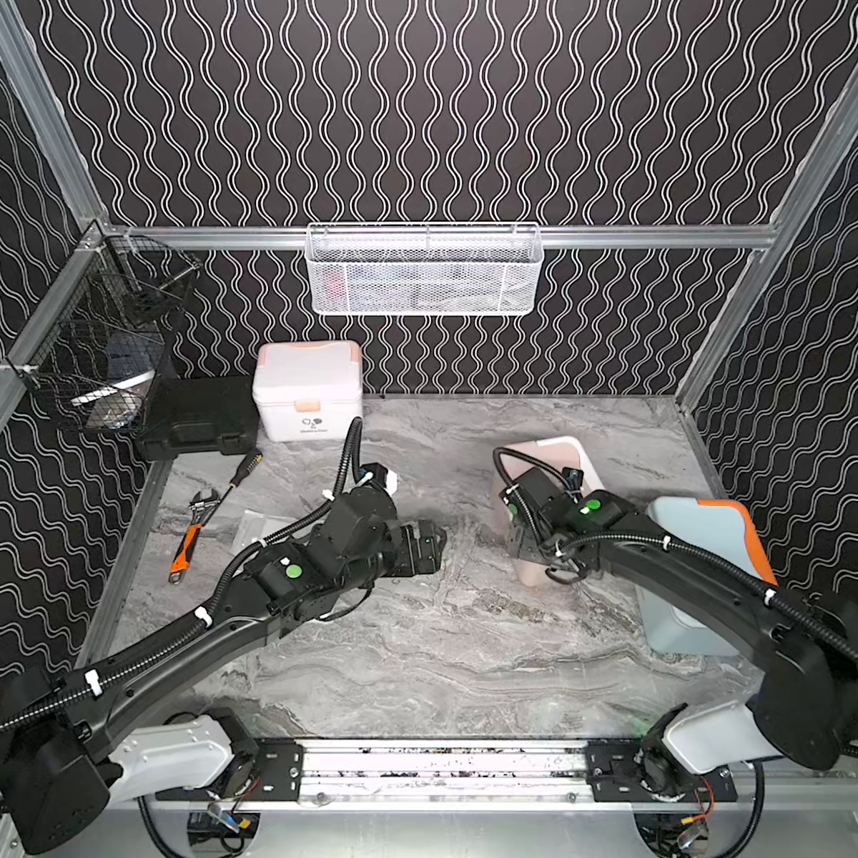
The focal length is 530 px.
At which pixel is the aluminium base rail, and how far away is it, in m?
(280, 772), 0.756 m
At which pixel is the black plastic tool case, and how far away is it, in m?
(179, 420), 1.106 m
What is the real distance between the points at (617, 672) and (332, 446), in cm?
68.0
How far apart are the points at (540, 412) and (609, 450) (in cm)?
17.2
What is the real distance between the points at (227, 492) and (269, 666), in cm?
36.0
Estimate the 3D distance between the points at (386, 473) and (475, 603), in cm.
35.2
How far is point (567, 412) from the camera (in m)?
1.213
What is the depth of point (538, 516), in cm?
64.7
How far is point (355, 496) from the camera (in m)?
0.578
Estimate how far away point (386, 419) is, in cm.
120.0
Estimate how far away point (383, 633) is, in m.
0.891
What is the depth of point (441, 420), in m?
1.203
